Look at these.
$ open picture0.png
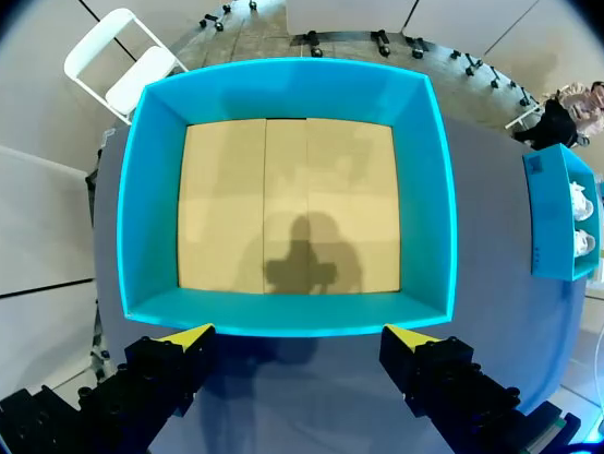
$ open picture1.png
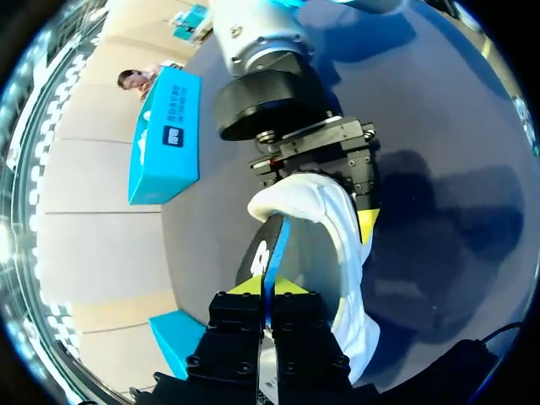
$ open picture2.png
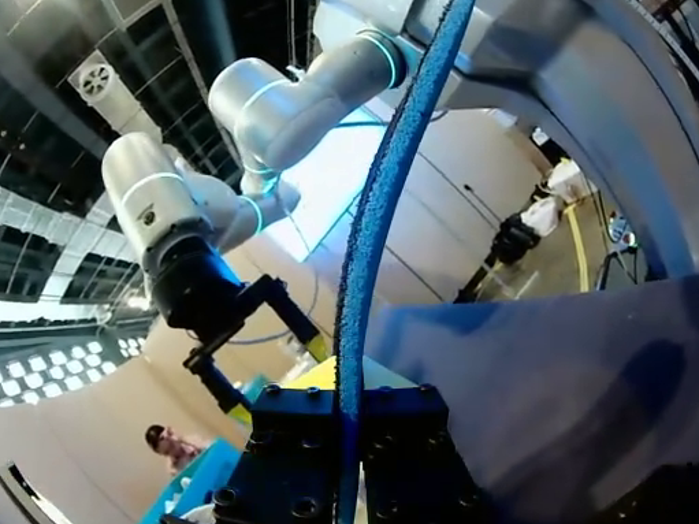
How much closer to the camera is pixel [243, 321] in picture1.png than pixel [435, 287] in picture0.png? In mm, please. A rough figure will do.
159 millimetres
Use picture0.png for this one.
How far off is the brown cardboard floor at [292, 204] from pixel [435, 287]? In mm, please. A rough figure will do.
roughly 227 millimetres
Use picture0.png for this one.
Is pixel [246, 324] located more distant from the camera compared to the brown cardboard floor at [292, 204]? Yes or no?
no
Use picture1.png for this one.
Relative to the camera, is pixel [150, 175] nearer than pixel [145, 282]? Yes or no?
yes
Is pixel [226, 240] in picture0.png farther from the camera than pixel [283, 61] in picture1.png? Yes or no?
yes
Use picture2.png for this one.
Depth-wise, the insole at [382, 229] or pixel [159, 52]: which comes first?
the insole at [382, 229]
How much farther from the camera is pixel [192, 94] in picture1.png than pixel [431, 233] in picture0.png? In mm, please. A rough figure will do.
162 millimetres
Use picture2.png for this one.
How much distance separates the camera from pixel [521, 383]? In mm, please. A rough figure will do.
roughly 242 millimetres
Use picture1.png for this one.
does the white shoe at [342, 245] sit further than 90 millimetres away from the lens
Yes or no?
yes
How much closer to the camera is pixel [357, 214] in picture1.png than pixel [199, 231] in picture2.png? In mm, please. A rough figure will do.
136 millimetres
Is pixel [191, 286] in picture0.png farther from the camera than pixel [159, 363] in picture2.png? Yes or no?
no
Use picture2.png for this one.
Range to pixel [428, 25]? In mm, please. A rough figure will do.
roughly 278 millimetres
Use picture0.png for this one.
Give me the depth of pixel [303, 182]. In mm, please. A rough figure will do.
roughly 344 millimetres
